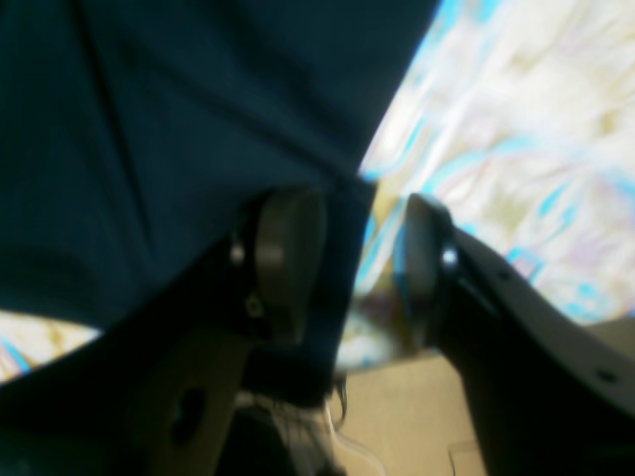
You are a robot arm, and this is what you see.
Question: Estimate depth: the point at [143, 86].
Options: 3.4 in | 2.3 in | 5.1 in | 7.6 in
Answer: 5.1 in

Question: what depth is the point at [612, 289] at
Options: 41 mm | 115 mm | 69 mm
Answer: 115 mm

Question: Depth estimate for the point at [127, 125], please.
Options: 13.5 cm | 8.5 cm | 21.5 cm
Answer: 13.5 cm

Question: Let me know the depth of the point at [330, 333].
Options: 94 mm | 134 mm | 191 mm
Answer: 134 mm

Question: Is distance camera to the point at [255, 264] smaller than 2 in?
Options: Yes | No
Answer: No

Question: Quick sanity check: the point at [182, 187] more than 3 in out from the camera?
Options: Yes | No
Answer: Yes

